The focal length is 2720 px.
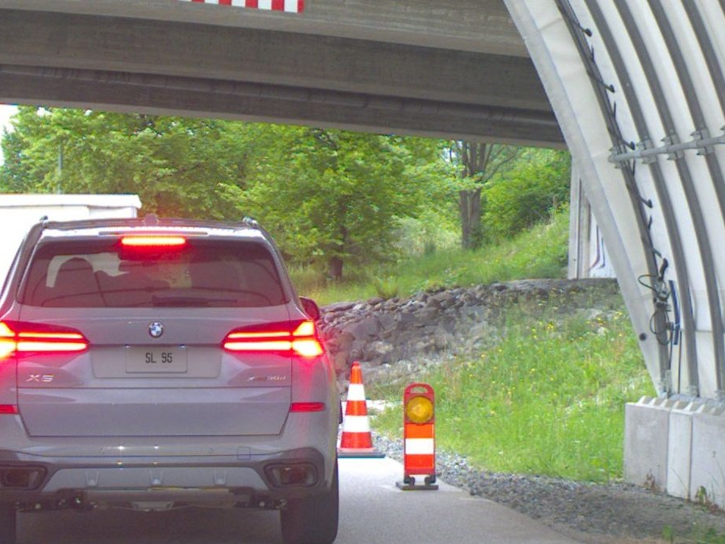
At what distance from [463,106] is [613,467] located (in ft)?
89.6

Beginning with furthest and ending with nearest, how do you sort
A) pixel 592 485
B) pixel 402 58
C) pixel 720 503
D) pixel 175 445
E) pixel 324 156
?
pixel 324 156, pixel 402 58, pixel 592 485, pixel 720 503, pixel 175 445

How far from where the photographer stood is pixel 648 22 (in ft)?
61.0

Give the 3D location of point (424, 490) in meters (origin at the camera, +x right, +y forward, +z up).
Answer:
(0.42, 18.51, -1.48)

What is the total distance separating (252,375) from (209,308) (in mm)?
394

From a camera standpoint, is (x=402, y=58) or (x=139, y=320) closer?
(x=139, y=320)

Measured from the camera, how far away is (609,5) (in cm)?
1948

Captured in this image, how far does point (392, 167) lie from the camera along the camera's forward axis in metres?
59.0

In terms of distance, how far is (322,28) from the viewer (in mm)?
34528

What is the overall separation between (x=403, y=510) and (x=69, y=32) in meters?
22.4

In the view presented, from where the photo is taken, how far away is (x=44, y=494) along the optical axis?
13.7m

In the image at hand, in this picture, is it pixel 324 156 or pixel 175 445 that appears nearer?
pixel 175 445

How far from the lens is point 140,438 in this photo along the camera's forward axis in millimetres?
13441

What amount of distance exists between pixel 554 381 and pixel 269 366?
1467 cm

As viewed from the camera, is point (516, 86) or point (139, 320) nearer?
point (139, 320)

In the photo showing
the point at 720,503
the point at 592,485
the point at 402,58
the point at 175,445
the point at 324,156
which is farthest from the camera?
the point at 324,156

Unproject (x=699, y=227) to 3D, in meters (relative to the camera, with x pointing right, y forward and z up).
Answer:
(2.40, 19.34, 0.31)

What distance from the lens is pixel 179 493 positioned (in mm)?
13410

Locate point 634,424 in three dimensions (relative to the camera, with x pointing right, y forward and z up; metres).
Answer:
(2.32, 23.12, -1.29)

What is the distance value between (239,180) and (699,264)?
41888mm

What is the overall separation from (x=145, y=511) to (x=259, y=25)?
26.3 meters

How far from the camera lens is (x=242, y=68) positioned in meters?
40.3

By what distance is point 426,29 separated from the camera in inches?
1404
